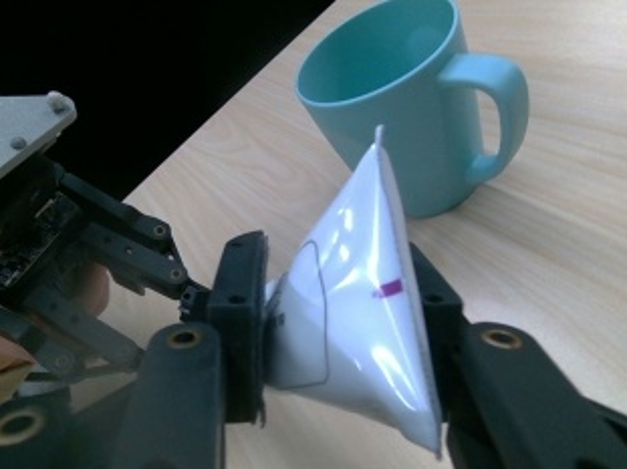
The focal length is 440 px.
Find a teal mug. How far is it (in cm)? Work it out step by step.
Pixel: (386, 67)
Edge pixels: (341, 26), (494, 174)
Size in pixels = sqrt((494 - 341)^2 + (174 - 26)^2) = 213 px
Real size: about 12.2 cm
Depth = focal length * real size / size in pixels = 440 * 12.2 / 213 = 25.2 cm
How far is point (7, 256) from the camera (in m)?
0.17
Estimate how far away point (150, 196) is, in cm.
49.3
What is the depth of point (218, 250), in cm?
36.3
